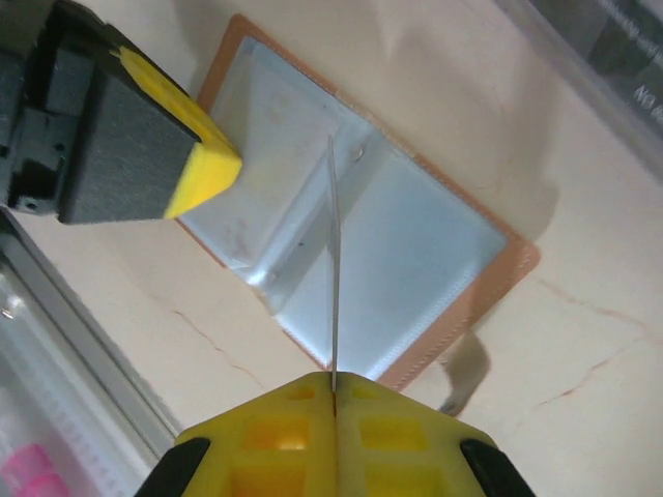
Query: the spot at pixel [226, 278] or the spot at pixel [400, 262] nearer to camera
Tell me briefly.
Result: The spot at pixel [400, 262], I think.
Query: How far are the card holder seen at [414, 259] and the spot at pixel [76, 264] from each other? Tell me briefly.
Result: approx 0.236 m
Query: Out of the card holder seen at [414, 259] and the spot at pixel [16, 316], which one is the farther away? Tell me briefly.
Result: It would be the spot at pixel [16, 316].
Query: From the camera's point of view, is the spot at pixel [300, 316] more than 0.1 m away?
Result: yes
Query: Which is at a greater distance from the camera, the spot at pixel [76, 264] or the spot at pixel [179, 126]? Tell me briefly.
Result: Probably the spot at pixel [76, 264].
